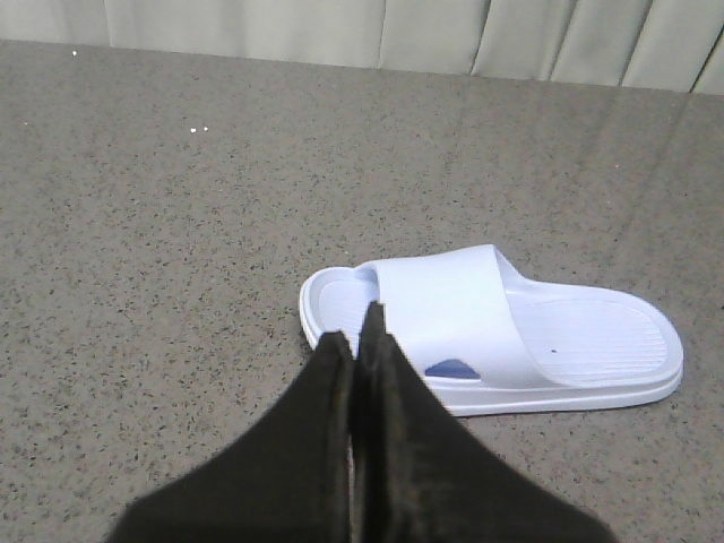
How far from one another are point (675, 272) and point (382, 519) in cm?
44.2

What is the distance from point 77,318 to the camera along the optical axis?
35.0 cm

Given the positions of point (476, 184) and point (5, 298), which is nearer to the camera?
point (5, 298)

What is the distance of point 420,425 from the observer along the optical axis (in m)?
0.08

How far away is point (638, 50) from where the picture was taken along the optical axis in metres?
0.69

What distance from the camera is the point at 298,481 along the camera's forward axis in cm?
6.4

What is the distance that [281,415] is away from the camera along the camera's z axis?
0.08 m

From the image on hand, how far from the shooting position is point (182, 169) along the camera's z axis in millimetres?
486

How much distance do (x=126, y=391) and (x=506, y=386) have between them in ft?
0.70

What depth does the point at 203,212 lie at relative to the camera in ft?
1.45

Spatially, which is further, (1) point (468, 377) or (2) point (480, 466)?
(1) point (468, 377)

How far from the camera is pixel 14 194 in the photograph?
1.440ft

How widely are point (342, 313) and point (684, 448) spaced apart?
211mm

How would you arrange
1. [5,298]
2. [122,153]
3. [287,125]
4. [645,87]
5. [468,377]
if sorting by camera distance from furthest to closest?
[645,87], [287,125], [122,153], [5,298], [468,377]

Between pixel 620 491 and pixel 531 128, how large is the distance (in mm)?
409

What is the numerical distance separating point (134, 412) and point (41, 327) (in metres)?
0.09

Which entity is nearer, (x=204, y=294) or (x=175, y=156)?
(x=204, y=294)

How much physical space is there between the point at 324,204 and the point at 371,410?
1.220ft

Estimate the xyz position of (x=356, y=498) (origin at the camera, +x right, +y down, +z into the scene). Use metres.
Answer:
(-0.001, 0.047, 0.105)

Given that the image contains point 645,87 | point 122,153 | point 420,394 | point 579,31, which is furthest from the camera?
point 645,87

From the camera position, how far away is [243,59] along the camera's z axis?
678 mm

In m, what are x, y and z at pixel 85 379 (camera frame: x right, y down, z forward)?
(-0.157, 0.076, 0.317)

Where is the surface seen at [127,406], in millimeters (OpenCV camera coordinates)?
(-129, 88, 306)
